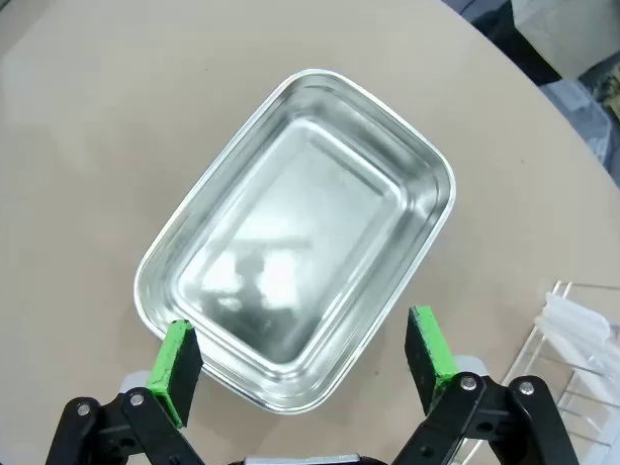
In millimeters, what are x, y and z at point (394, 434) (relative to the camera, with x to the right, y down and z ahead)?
(67, 158, 253)

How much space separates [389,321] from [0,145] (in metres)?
0.35

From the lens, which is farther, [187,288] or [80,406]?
[187,288]

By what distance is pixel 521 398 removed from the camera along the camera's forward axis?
0.08 m

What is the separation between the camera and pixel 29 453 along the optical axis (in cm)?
19.9

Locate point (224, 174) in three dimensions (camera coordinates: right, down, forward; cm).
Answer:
(-5.2, -3.5, 21.8)

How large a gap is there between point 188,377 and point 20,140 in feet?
0.83

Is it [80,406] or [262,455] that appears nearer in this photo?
[80,406]

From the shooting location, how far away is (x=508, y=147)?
0.29m

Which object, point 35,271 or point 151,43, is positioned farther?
point 151,43

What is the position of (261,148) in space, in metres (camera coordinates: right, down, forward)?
(-0.034, -0.060, 0.254)

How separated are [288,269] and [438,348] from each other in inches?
6.11

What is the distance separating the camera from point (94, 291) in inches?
8.93

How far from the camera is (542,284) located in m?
0.29

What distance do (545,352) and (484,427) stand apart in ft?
0.87

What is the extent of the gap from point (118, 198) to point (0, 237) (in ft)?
0.37

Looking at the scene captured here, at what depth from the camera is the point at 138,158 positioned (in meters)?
0.24

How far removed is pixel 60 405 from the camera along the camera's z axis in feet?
0.69

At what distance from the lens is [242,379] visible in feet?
0.77

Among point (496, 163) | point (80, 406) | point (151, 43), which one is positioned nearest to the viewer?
point (80, 406)

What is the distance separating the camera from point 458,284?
0.897ft

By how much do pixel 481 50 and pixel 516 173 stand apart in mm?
127

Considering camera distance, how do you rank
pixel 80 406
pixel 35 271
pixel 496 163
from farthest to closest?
pixel 496 163, pixel 35 271, pixel 80 406
